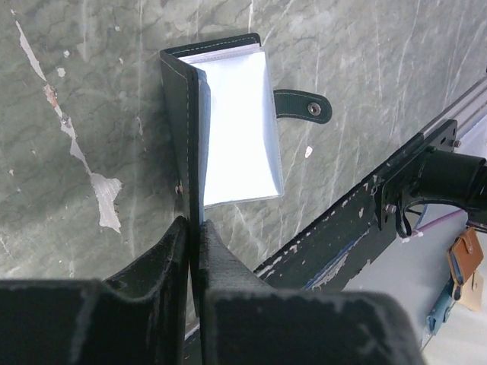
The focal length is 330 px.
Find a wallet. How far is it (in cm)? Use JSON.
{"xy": [465, 252], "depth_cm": 62.3}
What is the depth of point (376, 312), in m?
0.03
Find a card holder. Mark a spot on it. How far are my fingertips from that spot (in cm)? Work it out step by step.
Where the fingertips would meet: at (196, 223), depth ≈ 14.9 cm
Card holder: at (225, 106), depth ≈ 18.8 cm
Ahead = object depth - fingertip depth = 18.8 - 14.9 = 3.9 cm
Right of the fingertips ≈ 1.5 cm
Down from the fingertips ≈ -6.2 cm
Straight-line distance = sqrt(ahead^2 + right^2 + down^2) = sqrt(3.9^2 + 1.5^2 + (-6.2)^2) = 7.5 cm
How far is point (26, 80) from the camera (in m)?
0.15
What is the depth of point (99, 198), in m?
0.18
